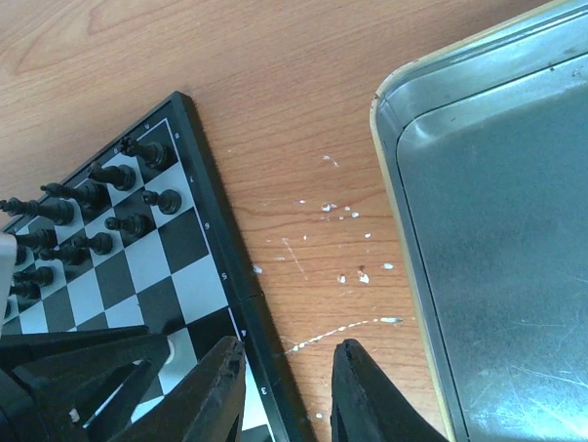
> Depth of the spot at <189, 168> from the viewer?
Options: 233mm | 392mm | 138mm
233mm
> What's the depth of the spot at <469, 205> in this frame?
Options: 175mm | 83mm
175mm
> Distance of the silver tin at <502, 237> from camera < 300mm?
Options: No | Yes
Yes
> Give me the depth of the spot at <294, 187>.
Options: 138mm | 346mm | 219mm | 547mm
219mm
